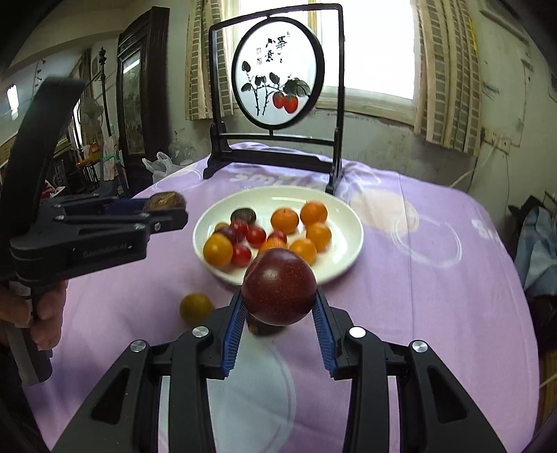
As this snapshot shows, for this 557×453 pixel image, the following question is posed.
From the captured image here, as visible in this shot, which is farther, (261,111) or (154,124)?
(154,124)

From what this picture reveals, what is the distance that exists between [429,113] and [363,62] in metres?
0.458

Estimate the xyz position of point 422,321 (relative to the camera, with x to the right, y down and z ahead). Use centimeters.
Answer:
(17.5, 10.4, 20.7)

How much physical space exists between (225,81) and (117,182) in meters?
1.358

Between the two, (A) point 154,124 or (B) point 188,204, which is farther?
(A) point 154,124

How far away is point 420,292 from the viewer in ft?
0.790

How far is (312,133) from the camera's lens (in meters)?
1.048

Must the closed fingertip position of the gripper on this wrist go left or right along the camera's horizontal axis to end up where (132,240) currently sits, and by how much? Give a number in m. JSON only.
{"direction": "left", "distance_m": 0.078}

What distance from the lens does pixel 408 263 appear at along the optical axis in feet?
0.929

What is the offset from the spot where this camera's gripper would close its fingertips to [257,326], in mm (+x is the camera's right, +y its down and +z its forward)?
(-24, 55, 76)

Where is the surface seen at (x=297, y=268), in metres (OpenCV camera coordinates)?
(0.009, 0.015, 0.106)

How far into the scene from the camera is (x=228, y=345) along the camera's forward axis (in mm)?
72

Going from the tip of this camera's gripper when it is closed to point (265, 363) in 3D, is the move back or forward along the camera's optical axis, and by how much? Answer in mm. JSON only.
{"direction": "forward", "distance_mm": 59}

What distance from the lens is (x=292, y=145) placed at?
1.131 meters

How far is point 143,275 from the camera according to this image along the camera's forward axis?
0.916 ft

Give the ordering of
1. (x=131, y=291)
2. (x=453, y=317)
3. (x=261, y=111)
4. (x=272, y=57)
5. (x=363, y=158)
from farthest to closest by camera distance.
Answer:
(x=363, y=158)
(x=261, y=111)
(x=272, y=57)
(x=131, y=291)
(x=453, y=317)

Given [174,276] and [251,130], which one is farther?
[251,130]

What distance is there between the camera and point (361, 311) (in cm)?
23.2

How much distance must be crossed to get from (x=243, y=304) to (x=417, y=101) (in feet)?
3.367

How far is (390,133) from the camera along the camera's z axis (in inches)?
34.26

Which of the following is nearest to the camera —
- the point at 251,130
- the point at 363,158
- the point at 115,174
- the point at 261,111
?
the point at 261,111

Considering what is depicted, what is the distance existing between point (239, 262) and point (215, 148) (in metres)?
0.433

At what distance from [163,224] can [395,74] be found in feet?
3.878

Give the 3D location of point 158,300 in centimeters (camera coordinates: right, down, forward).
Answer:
(-16.1, 8.5, 24.5)

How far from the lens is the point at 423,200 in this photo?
418 millimetres

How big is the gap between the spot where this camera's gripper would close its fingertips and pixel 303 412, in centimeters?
12.5

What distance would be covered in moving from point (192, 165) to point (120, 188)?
1562mm
